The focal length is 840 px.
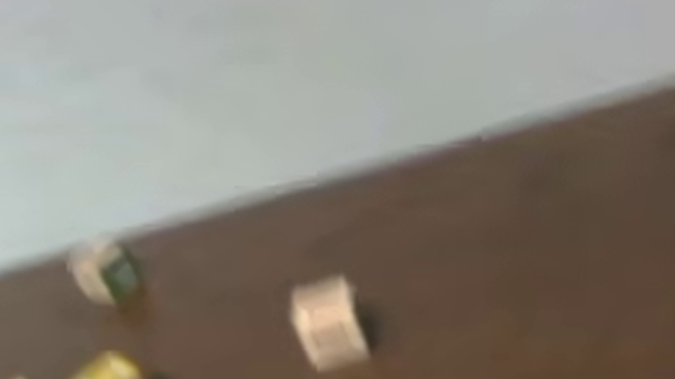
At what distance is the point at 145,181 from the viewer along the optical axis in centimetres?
65.6

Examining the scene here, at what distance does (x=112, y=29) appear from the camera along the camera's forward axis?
604mm

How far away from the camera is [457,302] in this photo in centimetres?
43.7

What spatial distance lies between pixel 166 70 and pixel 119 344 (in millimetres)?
206

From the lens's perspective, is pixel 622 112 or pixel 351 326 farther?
pixel 622 112

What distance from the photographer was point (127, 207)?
66.9 centimetres

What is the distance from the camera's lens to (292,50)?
23.54 inches

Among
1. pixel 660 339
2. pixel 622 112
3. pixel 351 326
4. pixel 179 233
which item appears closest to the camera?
pixel 660 339

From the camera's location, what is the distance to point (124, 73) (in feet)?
2.028

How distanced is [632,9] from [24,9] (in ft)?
1.369

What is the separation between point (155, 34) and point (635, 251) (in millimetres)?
360

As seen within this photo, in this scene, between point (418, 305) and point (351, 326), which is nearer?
point (351, 326)

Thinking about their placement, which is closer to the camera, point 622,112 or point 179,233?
point 622,112

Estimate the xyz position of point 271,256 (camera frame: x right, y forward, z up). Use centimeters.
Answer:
(-4.4, 55.9, -4.6)

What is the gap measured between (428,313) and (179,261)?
0.231 metres

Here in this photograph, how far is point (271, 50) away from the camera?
599 millimetres

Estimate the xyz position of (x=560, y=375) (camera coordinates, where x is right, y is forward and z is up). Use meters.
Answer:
(0.097, 0.361, -0.081)

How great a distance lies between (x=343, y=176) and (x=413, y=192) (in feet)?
0.256

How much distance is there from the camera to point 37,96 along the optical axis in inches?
24.93

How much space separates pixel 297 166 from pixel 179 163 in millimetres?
92

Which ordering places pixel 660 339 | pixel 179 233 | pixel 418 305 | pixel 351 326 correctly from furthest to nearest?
pixel 179 233 > pixel 418 305 > pixel 351 326 > pixel 660 339

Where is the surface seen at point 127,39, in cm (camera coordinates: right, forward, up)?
(-15.1, 60.7, 10.6)

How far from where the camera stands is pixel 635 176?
489mm
